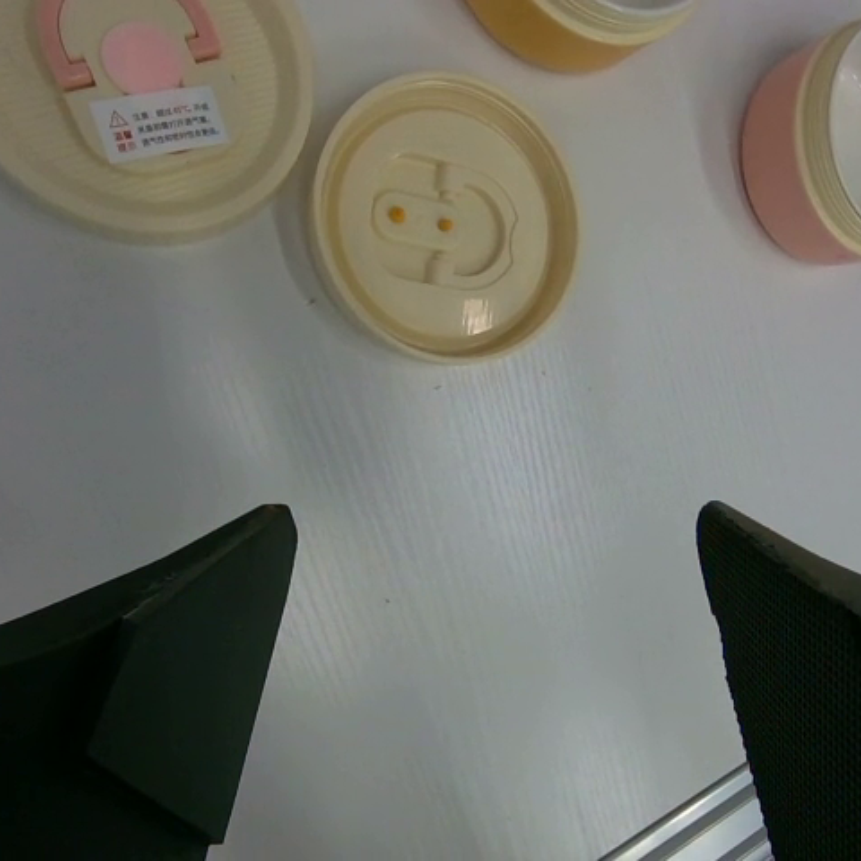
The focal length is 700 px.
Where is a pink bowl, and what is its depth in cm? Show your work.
Position in the image: (772, 178)
Opposite edges: (776, 66), (811, 261)
Size in pixels = √((811 − 776)² + (261 − 66)²) = 198 px
Real size ≈ 9.8 cm
Distance from the camera = focal length × real size / size in pixels = 700 × 9.8 / 198 = 34.6 cm
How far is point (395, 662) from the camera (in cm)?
29.7
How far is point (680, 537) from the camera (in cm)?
35.8
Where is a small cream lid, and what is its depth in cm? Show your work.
Position in the image: (445, 216)
Opposite edges: (444, 74), (444, 361)
Size in pixels = 361 − 74 = 287 px
Real size ≈ 11.5 cm
Distance from the camera = focal length × real size / size in pixels = 700 × 11.5 / 287 = 28.0 cm
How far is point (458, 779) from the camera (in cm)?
31.2
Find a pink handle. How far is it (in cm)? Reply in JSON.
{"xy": [70, 70], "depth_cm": 22.4}
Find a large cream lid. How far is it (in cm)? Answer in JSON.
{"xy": [22, 88], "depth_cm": 22.1}
